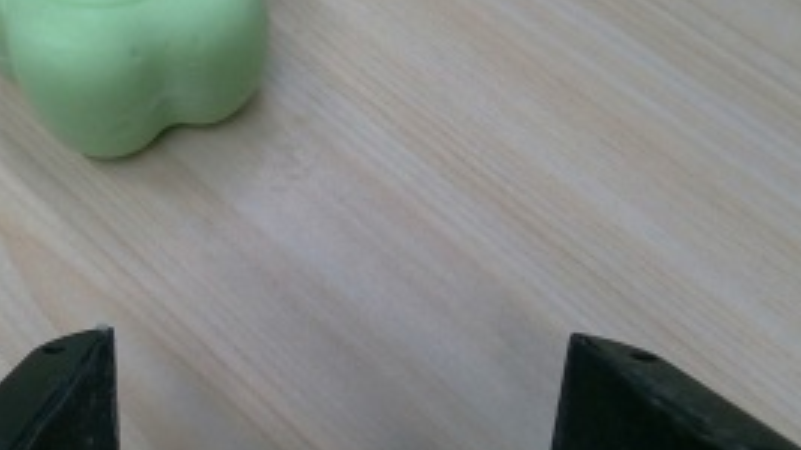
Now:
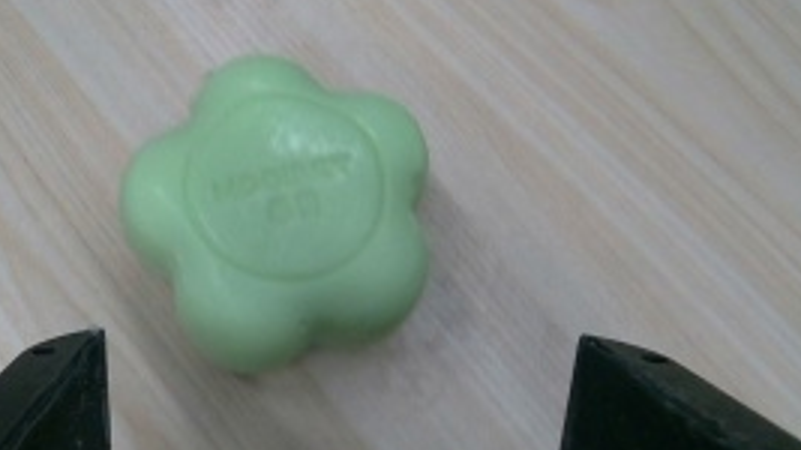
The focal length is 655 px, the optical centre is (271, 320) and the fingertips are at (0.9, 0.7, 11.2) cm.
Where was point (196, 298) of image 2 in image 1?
[24, 40]
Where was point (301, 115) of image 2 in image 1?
out of view
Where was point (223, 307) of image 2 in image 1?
[49, 42]
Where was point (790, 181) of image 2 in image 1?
out of view
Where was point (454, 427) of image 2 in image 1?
[336, 191]
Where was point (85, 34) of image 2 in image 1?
out of view
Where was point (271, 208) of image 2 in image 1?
out of view
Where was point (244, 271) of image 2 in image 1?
[65, 4]
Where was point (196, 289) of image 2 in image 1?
[23, 33]
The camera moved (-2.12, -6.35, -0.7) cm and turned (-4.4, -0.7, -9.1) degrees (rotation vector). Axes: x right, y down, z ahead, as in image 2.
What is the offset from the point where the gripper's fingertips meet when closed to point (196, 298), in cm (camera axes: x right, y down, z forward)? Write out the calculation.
Match in image 1: (24, 40)
Lens distortion: small
With the camera's turn undone = (24, 40) rotated by (4.4, 0.7, 9.1) degrees = (77, -57)
Disparity in y = -57 - 298 = -355 px
Pixels from centre = -57 - 320 = -377 px
Depth = (focal length * move down - pixels from centre * move ahead) / disparity = (655 * (-6.35) - (-377) * (-0.7)) / (-355) = (-4159.25 - 263.9) / (-355) = -4423.15 / (-355) = 12.5 cm
Right of the camera = (x - centre x) * depth / focal length = (196 - 271) * 12.5 / 655 = -1.4 cm
Down from the camera = (y - centre y) * depth / focal length = (298 - 320) * 12.5 / 655 = -0.4 cm
From the fingertips = (right, down, depth) - fingertips = (-1.4, -0.4, 12.5) - (0.9, 0.7, 11.2) = (-2.3, -1.1, 1.3) cm
Is that point where the fingertips would close? no
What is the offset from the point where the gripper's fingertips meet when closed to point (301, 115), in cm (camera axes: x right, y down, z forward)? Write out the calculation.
Match in image 1: out of view, so can't triangulate
Depth by eye: about 12.9 cm
Right of the camera = (x - centre x) * depth / focal length = (301 - 271) * 12.9 / 655 = 0.6 cm
Down from the camera = (y - centre y) * depth / focal length = (115 - 320) * 12.9 / 655 = -4.0 cm
From the fingertips = (right, down, depth) - fingertips = (0.6, -4.0, 12.9) - (0.9, 0.7, 11.2) = (-0.3, -4.7, 1.7) cm
Is that point where the fingertips would close? no
